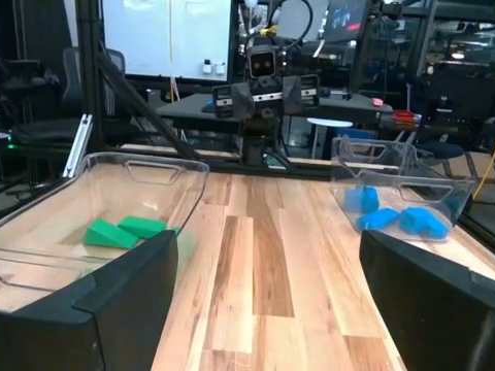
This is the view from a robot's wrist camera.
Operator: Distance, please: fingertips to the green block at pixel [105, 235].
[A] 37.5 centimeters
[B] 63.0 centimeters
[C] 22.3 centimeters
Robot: A
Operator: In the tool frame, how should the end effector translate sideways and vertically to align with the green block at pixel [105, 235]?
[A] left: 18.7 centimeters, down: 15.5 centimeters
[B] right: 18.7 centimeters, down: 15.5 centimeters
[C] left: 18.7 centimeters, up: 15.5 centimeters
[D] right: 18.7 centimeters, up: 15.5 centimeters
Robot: A
